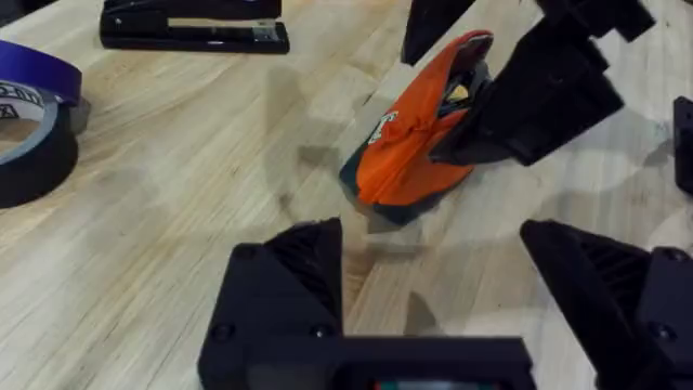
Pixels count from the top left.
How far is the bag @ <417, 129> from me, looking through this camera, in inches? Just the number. 12.1
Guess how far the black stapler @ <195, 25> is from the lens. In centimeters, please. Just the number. 39.9
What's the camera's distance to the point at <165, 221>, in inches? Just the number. 12.2
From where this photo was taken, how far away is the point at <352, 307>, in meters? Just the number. 0.311
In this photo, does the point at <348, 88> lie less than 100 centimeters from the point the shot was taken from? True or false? true
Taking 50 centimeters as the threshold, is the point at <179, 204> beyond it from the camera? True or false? false
